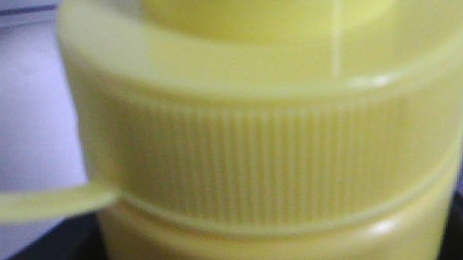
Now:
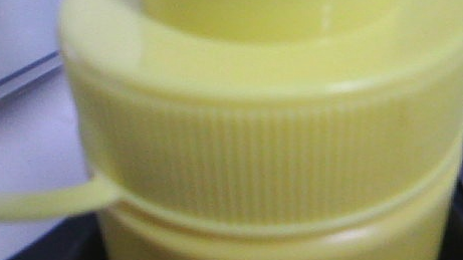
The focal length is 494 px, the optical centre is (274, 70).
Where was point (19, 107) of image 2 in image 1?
out of view
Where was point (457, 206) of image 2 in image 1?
on the gripper
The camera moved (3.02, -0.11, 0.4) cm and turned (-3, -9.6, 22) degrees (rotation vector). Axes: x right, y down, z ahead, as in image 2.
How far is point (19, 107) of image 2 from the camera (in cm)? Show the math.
In image 1: out of view, so can't triangulate
Depth ~ 20.9 cm
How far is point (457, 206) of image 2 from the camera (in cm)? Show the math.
In image 1: it moves with the camera, so can't triangulate
Depth ~ 8.2 cm
